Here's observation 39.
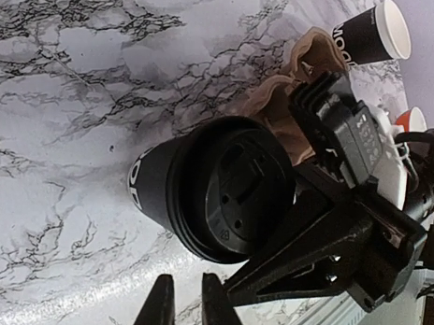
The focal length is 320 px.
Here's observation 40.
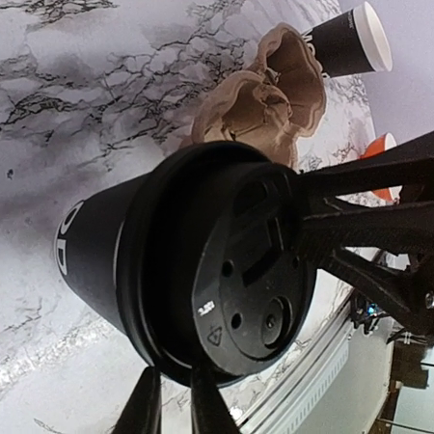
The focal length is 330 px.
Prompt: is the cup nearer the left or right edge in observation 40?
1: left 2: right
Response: 2

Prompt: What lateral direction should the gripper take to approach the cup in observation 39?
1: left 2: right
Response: 2

